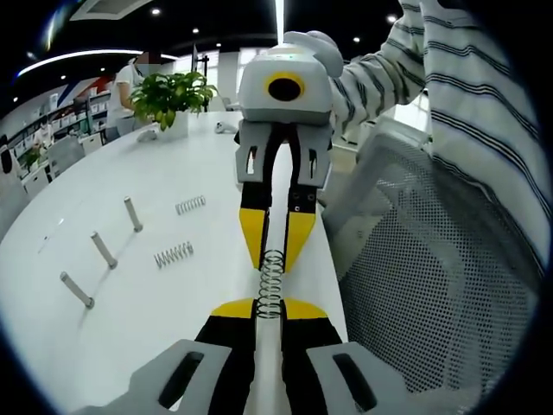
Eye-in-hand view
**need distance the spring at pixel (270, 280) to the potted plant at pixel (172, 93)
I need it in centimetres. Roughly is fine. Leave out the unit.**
75

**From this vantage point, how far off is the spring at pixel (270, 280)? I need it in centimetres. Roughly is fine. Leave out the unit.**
13

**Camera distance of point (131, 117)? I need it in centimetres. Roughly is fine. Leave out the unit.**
99

